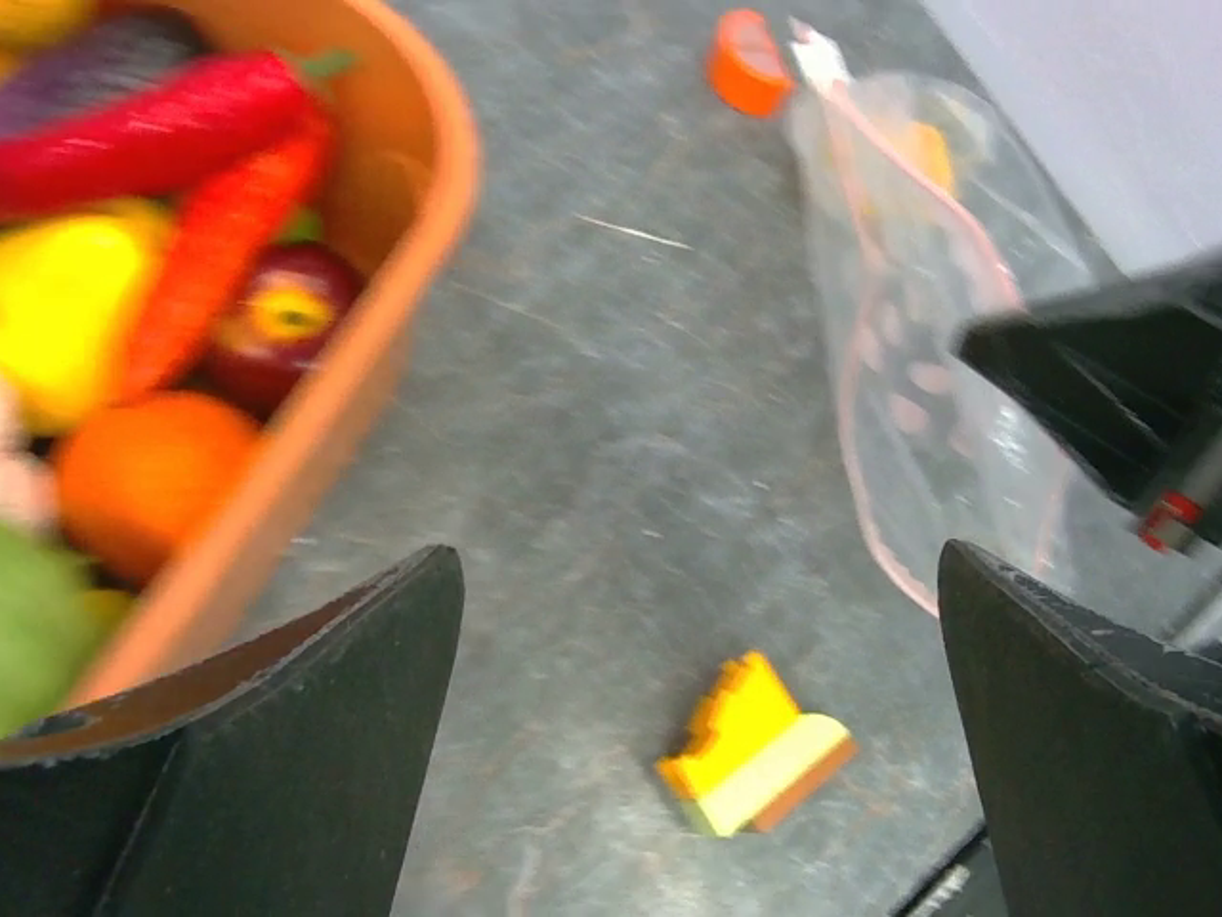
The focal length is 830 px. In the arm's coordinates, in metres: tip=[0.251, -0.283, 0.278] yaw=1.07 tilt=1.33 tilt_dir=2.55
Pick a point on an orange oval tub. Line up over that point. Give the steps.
Orange oval tub: pixel (400, 199)
Where the gripper would land: (510, 730)
Error right in the picture ≈ -0.076 m
Error up in the picture ≈ 0.190 m
Picture right, in the arm's axes = (cos(yaw), sin(yaw)) = (cos(1.07), sin(1.07)) = (0.480, 0.877)
Picture up, in the arm's axes = (-sin(yaw), cos(yaw)) = (-0.877, 0.480)
Move = error right · picture right + error up · picture up = -0.076 · (0.480, 0.877) + 0.190 · (-0.877, 0.480) = (-0.203, 0.025) m
Target = tip + move = (0.251, -0.283) + (-0.203, 0.025) = (0.048, -0.258) m
Length of the move = √((-0.203)² + 0.025²) = 0.205 m
Lined up before the move (within 0.02 m)? 0.205 ≥ 0.02, so no
